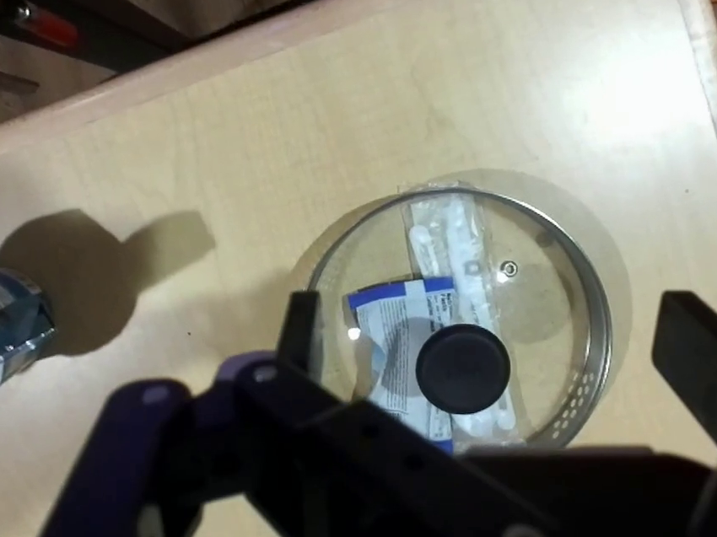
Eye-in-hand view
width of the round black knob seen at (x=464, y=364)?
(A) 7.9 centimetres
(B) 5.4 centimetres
(B) 5.4 centimetres
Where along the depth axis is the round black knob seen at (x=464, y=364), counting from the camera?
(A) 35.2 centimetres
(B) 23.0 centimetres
(A) 35.2 centimetres
